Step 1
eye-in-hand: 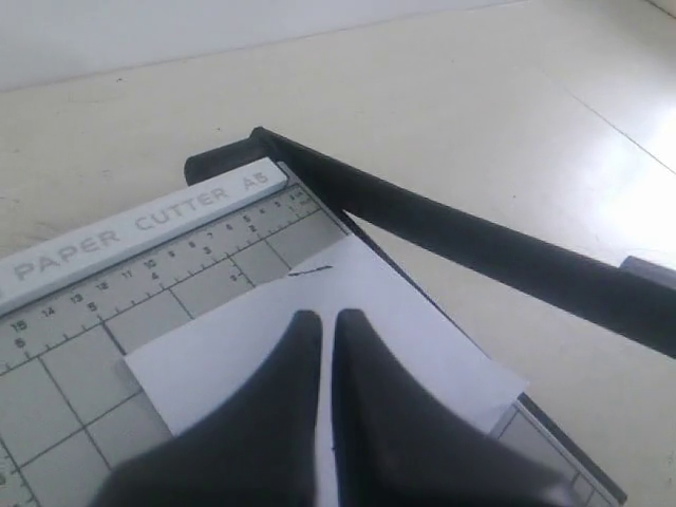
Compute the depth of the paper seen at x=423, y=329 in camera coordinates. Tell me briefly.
I'd say 23.8 centimeters.

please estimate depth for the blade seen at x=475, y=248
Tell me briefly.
I'd estimate 22.1 centimeters.

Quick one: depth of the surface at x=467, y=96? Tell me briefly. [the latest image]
47.9 centimeters.

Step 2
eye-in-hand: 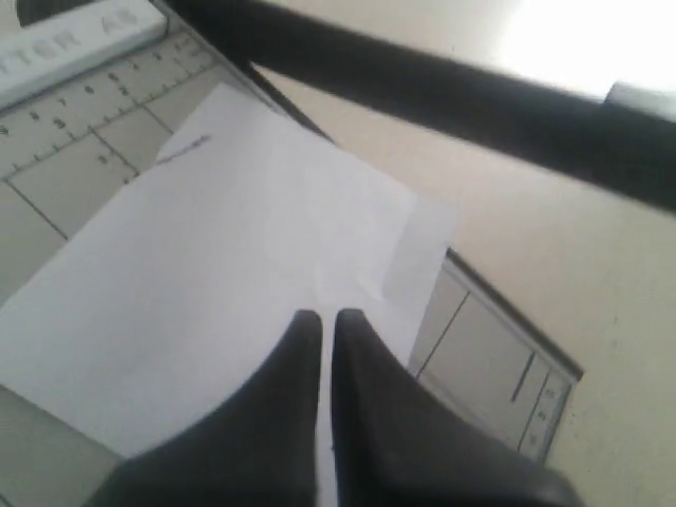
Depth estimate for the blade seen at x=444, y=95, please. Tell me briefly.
That's 16.8 centimeters.

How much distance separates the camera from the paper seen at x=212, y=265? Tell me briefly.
Approximately 16.4 centimeters.

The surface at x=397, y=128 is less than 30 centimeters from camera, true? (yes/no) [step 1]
no

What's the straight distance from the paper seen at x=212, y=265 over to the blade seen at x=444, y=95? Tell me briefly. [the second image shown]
~9.2 centimeters

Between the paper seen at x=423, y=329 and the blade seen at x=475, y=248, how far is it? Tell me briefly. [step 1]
The distance is about 4.6 centimeters.

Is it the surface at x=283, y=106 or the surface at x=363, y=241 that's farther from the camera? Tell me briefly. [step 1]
The farther one is the surface at x=283, y=106.

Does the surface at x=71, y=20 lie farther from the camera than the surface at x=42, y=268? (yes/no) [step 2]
yes

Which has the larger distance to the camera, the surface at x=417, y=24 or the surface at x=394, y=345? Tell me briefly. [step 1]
The surface at x=417, y=24 is more distant.

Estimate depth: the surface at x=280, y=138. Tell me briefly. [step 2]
Around 20.0 centimeters.

